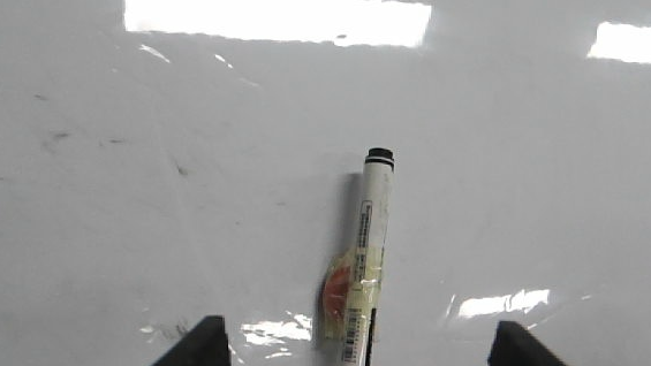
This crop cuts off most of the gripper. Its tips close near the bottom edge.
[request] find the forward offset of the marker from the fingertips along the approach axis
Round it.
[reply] around 13 cm
